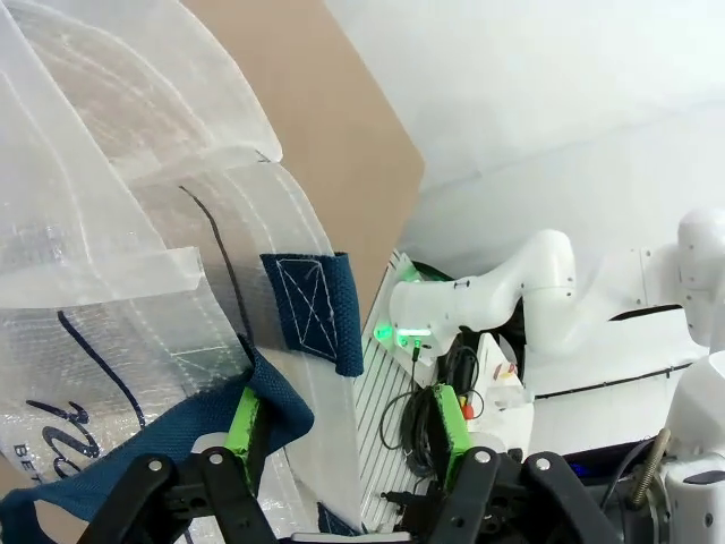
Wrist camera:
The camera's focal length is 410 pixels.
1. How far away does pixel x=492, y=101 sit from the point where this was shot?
87.9 cm
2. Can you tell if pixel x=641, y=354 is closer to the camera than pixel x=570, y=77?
no
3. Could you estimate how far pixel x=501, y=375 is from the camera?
92.5 cm
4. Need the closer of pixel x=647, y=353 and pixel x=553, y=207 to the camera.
pixel x=553, y=207
